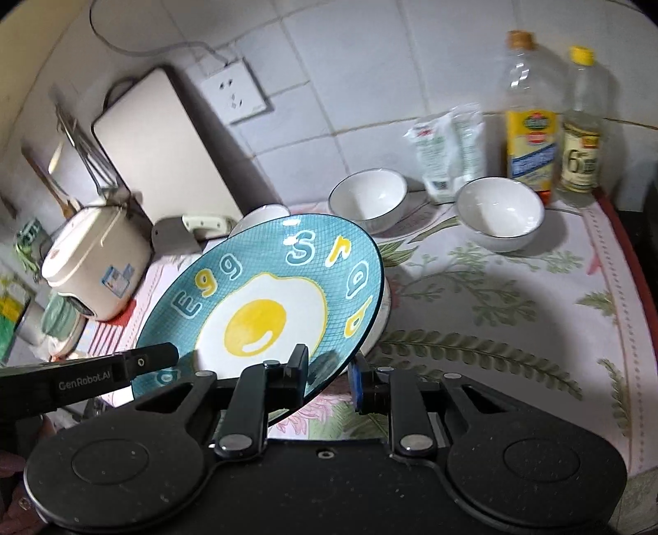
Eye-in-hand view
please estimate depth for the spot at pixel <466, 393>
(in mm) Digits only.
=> 82
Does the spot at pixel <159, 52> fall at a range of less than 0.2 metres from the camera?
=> nope
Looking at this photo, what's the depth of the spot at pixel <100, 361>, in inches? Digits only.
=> 5
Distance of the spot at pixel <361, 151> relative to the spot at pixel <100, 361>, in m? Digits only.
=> 0.45
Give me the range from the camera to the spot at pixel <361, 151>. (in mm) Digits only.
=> 453
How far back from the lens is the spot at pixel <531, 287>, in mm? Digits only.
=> 314
